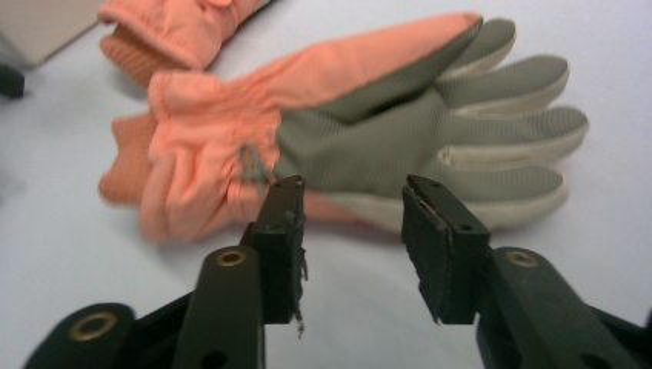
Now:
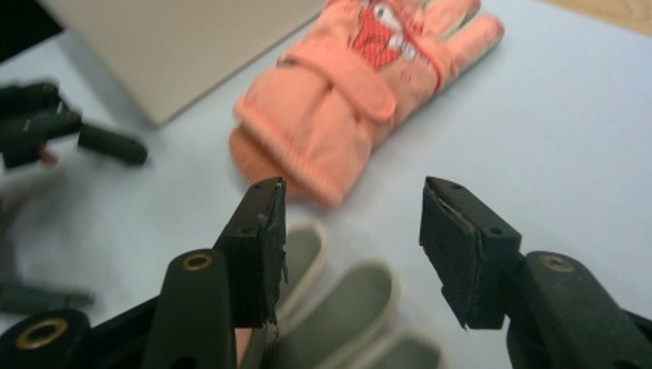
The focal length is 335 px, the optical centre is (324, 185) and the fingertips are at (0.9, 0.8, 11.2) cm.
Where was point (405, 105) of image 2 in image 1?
[243, 1]
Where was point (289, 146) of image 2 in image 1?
[146, 25]
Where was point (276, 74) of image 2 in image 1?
out of view
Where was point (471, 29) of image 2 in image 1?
out of view
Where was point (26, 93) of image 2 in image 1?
out of view
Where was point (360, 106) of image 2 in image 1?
out of view
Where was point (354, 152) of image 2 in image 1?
[204, 31]
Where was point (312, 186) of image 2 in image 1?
[172, 55]
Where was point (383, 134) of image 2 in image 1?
[229, 22]
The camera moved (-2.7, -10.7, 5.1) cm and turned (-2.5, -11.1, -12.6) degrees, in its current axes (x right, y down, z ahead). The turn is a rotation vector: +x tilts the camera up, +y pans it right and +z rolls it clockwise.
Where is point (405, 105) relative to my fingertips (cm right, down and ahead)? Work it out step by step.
Same point in image 1: (243, 1)
Lens distortion: small
Corrected for the turn = (243, 1) rotated by (2.5, 11.1, 12.6) degrees = (351, -22)
Disparity in y = -22 - 105 = -127 px
Pixels from centre = -22 - 185 = -207 px
Depth = (focal length · move down - pixels from centre · move ahead) / disparity = (335 · (-10.7) - (-207) · 5.1) / (-127) = (-3584.5 - (-1055.7)) / (-127) = -2528.8 / (-127) = 19.9 cm
Right of the camera = (x - centre x) · depth / focal length = (405 - 324) · 19.9 / 335 = 4.8 cm
Down from the camera = (y - centre y) · depth / focal length = (105 - 185) · 19.9 / 335 = -4.8 cm
From the fingertips = (right, down, depth) - fingertips = (4.8, -4.8, 19.9) - (0.9, 0.8, 11.2) = (3.9, -5.6, 8.7) cm
Between the fingers? no
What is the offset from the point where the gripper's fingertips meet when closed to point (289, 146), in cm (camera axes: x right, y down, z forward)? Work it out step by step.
Same point in image 1: (146, 25)
Lens distortion: small
Corrected for the turn = (146, 25) rotated by (2.5, 11.1, 12.6) degrees = (256, -8)
Disparity in y = -8 - 146 = -154 px
Pixels from centre = -8 - 185 = -193 px
Depth = (focal length · move down - pixels from centre · move ahead) / disparity = (335 · (-10.7) - (-193) · 5.1) / (-154) = (-3584.5 - (-984.3)) / (-154) = -2600.2 / (-154) = 16.9 cm
Right of the camera = (x - centre x) · depth / focal length = (289 - 324) · 16.9 / 335 = -1.8 cm
Down from the camera = (y - centre y) · depth / focal length = (146 - 185) · 16.9 / 335 = -2.0 cm
From the fingertips = (right, down, depth) - fingertips = (-1.8, -2.0, 16.9) - (0.9, 0.8, 11.2) = (-2.7, -2.8, 5.7) cm
Between the fingers? no
